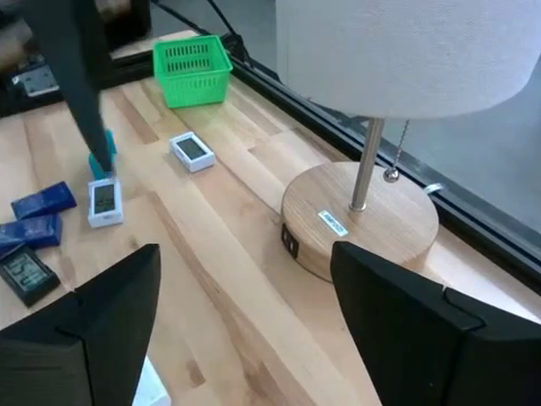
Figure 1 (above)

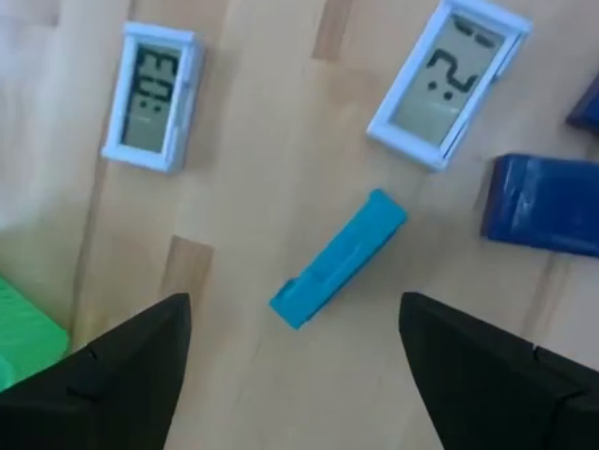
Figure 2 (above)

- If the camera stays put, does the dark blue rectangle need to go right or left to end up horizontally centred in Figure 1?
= right
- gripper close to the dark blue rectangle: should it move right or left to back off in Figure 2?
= left
